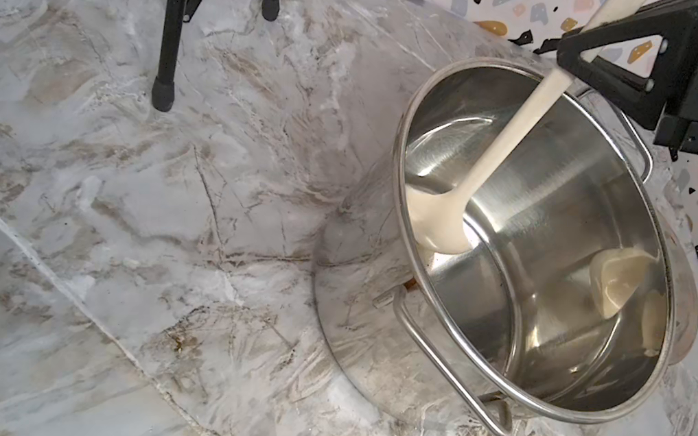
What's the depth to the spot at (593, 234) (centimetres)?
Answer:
The depth is 45.0 cm.
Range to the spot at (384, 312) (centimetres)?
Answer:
Maybe 31.0 cm.
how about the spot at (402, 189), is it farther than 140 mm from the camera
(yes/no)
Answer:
yes
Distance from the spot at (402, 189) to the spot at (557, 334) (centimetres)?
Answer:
It comes to 28.7 cm.
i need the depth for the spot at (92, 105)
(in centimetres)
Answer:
Estimated at 40.1 cm.
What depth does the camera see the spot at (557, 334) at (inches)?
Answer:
It's 18.3 in away.
